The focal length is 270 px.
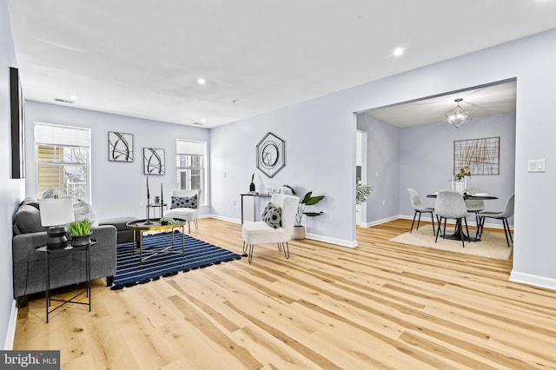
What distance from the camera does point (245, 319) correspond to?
214 centimetres

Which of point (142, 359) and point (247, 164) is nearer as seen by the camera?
point (142, 359)

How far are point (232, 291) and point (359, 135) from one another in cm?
483

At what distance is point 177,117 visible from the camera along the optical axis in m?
6.38

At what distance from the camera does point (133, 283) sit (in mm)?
2846

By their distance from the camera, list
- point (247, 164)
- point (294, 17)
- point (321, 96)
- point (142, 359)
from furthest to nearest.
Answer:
1. point (247, 164)
2. point (321, 96)
3. point (294, 17)
4. point (142, 359)

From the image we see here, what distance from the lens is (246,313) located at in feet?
7.29

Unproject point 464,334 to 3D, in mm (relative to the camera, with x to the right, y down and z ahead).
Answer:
(1318, 1060, 1911)

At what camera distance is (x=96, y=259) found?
2693 millimetres

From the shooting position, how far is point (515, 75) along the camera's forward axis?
286 centimetres

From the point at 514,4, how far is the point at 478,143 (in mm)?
4799

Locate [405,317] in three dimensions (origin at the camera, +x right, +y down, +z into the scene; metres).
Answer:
(1.01, 1.06, 2.15)

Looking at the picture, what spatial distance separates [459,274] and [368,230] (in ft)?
8.63

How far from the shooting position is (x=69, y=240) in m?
2.52

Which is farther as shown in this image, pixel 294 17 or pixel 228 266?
pixel 228 266

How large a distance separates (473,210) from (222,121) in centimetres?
558

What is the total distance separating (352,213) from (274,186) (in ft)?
6.28

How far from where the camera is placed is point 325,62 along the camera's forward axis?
3416 millimetres

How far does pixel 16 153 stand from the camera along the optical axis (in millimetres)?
2105

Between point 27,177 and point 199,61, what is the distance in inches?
160

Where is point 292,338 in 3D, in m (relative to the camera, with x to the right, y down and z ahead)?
(0.10, 1.07, 1.88)

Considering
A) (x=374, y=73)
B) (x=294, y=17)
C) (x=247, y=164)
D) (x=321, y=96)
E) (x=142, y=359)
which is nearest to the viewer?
(x=142, y=359)

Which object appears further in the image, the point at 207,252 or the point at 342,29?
the point at 207,252
